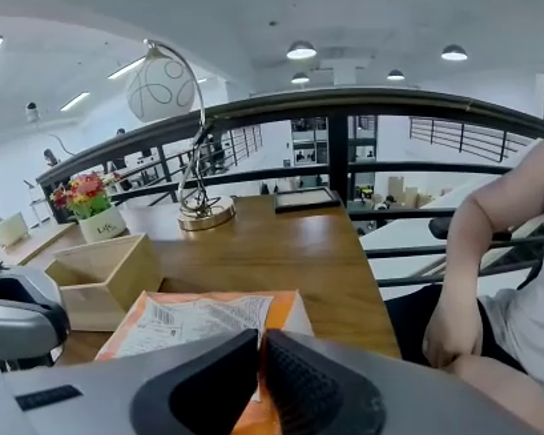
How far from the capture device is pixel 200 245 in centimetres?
37.3

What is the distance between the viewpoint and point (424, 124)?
490.8cm

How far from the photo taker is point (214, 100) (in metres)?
4.49

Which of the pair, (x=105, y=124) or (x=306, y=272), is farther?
(x=105, y=124)

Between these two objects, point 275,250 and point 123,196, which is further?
point 123,196

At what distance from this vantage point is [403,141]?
551.5 centimetres

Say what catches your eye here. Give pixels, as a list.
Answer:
- pack (189, 319)

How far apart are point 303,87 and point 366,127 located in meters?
2.34

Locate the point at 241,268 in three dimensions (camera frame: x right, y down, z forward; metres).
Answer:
(-0.047, 0.077, 0.300)

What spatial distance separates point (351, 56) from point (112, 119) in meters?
6.38

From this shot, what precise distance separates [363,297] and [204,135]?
1.471 ft

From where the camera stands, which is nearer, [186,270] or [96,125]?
[186,270]

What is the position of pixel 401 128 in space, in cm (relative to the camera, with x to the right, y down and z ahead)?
(392.4, -277.3, 541.3)

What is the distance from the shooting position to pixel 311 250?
1.043 ft

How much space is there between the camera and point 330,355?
75 mm

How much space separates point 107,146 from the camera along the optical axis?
634 millimetres

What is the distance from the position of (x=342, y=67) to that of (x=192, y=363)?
21.004 feet

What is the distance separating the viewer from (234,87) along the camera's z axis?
4.71 meters
